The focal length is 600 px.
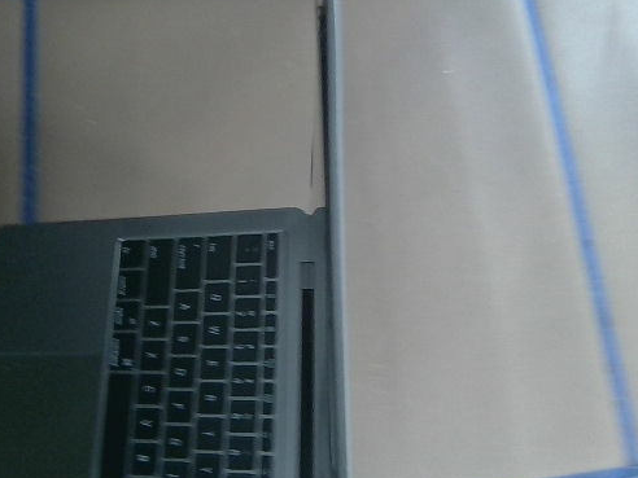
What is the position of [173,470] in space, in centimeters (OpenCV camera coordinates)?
(-7.5, 12.0, 30.7)

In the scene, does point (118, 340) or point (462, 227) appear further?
point (462, 227)

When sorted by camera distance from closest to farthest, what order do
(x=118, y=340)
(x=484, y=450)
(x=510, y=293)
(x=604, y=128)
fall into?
(x=118, y=340)
(x=484, y=450)
(x=510, y=293)
(x=604, y=128)

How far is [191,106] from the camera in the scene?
1.463ft

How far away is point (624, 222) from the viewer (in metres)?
0.47

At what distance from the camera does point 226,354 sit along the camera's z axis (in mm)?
321

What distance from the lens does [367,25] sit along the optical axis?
1.601 feet

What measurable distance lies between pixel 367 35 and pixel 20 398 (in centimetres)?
36.0

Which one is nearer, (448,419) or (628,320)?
(448,419)

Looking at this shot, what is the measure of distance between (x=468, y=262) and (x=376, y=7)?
8.68 inches

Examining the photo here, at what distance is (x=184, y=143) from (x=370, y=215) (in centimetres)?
14.5

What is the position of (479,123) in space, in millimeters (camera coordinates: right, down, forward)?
(125, -90, 477)

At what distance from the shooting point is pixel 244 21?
47.3 centimetres

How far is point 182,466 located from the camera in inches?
12.09

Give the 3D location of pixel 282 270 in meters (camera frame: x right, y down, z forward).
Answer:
(-0.020, 0.017, 0.329)

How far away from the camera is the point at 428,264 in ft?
1.44

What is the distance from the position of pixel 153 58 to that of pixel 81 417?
26.7cm

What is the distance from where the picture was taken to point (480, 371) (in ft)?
1.38

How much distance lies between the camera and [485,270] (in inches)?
17.45

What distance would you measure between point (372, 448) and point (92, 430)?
0.18m

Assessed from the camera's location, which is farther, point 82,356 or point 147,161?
point 147,161

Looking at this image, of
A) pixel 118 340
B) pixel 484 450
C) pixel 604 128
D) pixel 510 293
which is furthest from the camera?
pixel 604 128

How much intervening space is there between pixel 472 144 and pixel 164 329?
0.28 meters
